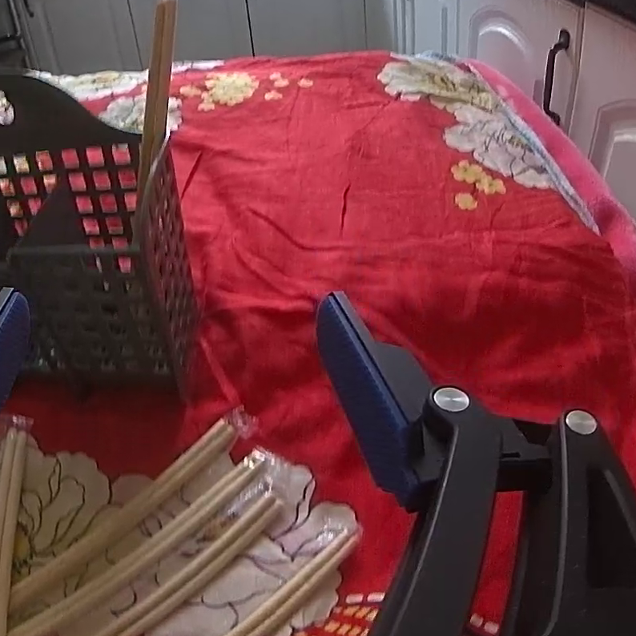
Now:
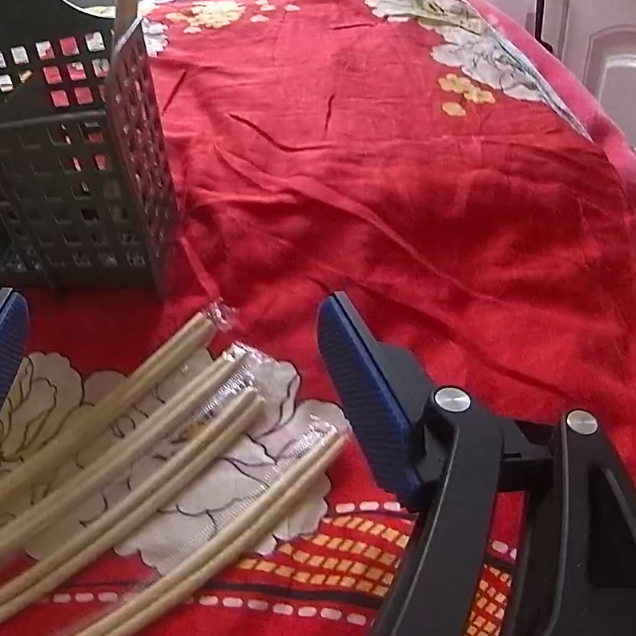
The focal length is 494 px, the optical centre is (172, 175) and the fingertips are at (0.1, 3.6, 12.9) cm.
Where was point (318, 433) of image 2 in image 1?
[331, 533]
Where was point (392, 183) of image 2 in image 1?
[405, 288]
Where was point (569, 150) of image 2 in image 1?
[575, 246]
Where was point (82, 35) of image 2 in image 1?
[109, 145]
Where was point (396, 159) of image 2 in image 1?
[409, 262]
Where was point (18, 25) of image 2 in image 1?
[42, 131]
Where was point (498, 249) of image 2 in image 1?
[504, 351]
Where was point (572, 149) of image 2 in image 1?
[578, 245]
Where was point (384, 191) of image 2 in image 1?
[397, 297]
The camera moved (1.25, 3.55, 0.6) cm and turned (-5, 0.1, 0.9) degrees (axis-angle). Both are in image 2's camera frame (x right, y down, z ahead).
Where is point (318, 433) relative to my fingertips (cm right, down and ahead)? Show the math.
In image 1: (331, 533)
Lens distortion: too large to triangulate
Depth: about 16.5 cm
Right of the camera: about 5.6 cm
Down from the camera: about 9.9 cm
From the fingertips = (right, down, depth) - fingertips = (5.6, 9.9, 16.5) - (0.1, 3.6, 12.9) = (5.5, 6.3, 3.6) cm
Between the fingers? no
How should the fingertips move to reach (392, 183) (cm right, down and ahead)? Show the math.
In image 1: (405, 288)
Lens distortion: too large to triangulate
Depth: about 25.1 cm
Right of the camera: about 12.0 cm
Down from the camera: about 0.4 cm
From the fingertips = (right, down, depth) - fingertips = (12.0, 0.4, 25.1) - (0.1, 3.6, 12.9) = (11.9, -3.2, 12.2) cm
Between the fingers? no
